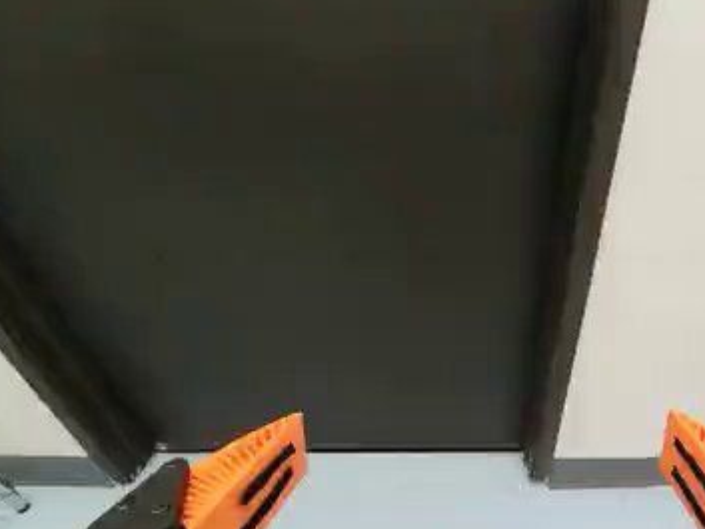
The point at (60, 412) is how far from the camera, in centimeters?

It's about 103.7 centimeters away.

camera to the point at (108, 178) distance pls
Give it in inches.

The point at (108, 178) sits about 33.4 inches away.

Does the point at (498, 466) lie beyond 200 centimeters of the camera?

Nope

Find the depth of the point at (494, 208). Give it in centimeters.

Roughly 71.8 centimeters from the viewpoint.

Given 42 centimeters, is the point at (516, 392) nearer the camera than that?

Nope

